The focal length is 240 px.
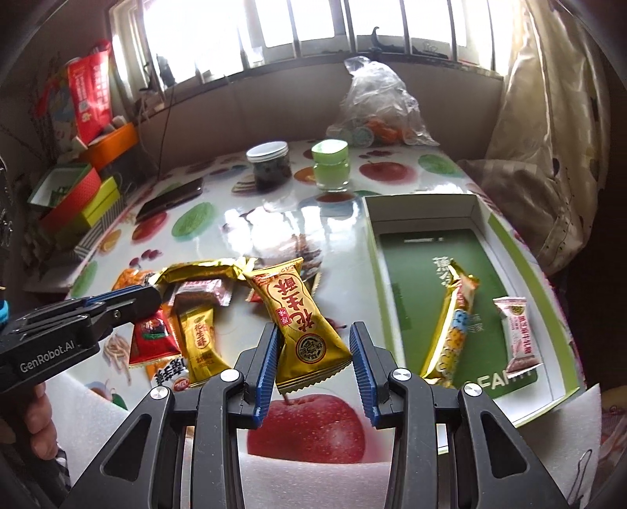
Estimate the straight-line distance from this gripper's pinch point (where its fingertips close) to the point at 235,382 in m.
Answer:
0.062

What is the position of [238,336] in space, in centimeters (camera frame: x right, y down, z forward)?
(-6.6, 6.1, 19.9)

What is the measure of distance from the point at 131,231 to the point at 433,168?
585 millimetres

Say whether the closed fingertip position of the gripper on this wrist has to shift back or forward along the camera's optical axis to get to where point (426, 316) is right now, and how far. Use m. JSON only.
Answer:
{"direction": "forward", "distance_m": 0.053}

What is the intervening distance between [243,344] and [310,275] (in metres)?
0.092

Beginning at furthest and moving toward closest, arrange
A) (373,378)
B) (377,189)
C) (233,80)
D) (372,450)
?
(233,80), (377,189), (372,450), (373,378)

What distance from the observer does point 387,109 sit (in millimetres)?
377

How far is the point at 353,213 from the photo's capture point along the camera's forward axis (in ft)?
0.976

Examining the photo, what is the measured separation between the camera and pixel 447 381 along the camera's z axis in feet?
0.410

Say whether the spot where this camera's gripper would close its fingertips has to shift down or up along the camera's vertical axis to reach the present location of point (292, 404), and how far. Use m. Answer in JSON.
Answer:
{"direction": "down", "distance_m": 0.063}

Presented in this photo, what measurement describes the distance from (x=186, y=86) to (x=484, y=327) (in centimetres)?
81.7

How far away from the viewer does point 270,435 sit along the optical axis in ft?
0.454

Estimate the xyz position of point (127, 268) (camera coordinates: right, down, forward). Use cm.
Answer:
(-29.1, 0.3, 29.8)

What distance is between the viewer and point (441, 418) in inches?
2.41

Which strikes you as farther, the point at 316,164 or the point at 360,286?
the point at 316,164

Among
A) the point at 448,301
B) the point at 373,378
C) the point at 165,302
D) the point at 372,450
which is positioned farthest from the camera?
the point at 165,302

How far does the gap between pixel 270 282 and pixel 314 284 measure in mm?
84

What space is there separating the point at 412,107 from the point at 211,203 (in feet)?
1.337

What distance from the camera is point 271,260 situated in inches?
10.22

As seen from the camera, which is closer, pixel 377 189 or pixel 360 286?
pixel 360 286

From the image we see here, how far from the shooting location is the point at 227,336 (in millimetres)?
201

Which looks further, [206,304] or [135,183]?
[135,183]

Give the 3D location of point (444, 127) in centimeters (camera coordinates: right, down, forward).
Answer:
(36.2, -38.3, 50.6)

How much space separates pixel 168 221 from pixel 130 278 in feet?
0.468

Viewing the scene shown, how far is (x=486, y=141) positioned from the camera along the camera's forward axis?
0.496 metres

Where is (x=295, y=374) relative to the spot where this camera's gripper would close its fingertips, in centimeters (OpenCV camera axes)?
(-0.9, 1.5, -2.3)

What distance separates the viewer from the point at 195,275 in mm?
239
